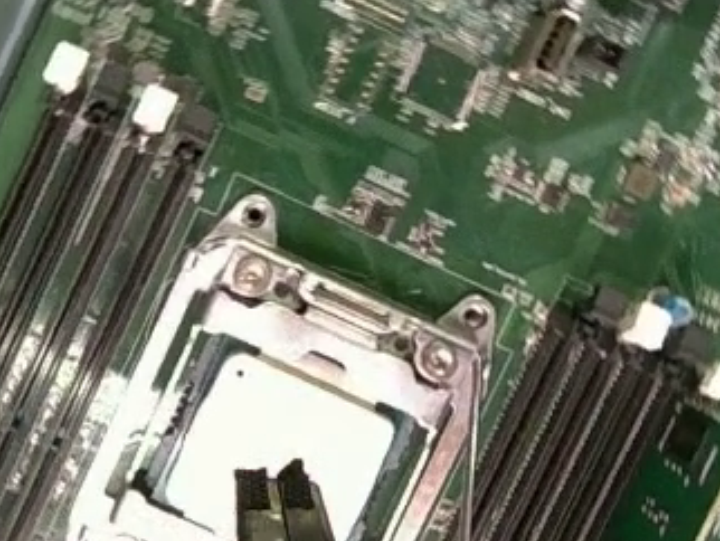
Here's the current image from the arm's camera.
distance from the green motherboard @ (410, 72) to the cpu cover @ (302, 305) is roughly 0.058 m
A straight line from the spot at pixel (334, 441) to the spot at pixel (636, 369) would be 0.069 m long.
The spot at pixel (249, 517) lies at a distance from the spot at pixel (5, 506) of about 0.087 m.
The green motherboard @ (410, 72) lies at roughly 0.203 m from the camera.
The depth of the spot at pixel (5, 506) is 0.200 m.
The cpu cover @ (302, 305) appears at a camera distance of 0.200 m.
